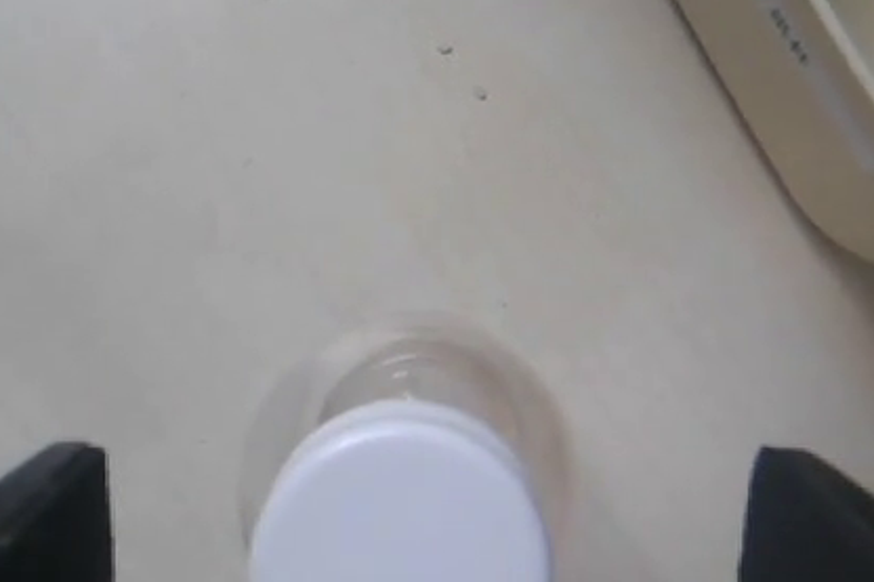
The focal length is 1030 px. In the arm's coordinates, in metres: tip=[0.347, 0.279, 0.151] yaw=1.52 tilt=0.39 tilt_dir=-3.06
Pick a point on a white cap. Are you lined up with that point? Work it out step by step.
White cap: at (398, 564)
Where the gripper would land: (436, 499)
Offset right in the picture ≈ -0.005 m
Offset up in the picture ≈ -0.007 m
Picture right, in the arm's axes = (cos(yaw), sin(yaw)) = (cos(1.52), sin(1.52)) = (0.051, 0.999)
Picture up, in the arm's axes = (-sin(yaw), cos(yaw)) = (-0.999, 0.051)
Move = offset right · picture right + offset up · picture up = -0.005 · (0.051, 0.999) + (-0.007) · (-0.999, 0.051) = (0.007, -0.005) m
New position = tip + move = (0.347, 0.279) + (0.007, -0.005) = (0.354, 0.274) m
Distance to move = √(0.007² + (-0.005)²) = 0.009 m
Lined up (within 0.02 m)? 0.009 < 0.02, so yes
